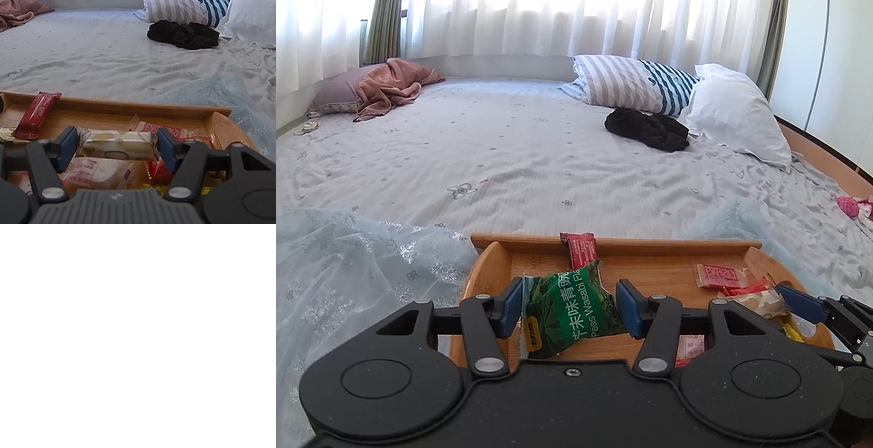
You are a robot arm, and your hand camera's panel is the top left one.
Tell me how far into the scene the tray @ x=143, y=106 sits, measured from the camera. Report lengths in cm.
roughly 29.4 cm

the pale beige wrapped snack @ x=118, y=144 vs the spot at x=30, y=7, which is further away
the spot at x=30, y=7

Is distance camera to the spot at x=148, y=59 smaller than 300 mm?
no

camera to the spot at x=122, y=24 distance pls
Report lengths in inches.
roughly 36.7 in

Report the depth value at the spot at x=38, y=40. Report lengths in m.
roughly 0.664 m

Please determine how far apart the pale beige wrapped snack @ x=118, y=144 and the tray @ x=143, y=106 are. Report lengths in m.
roughly 0.162 m

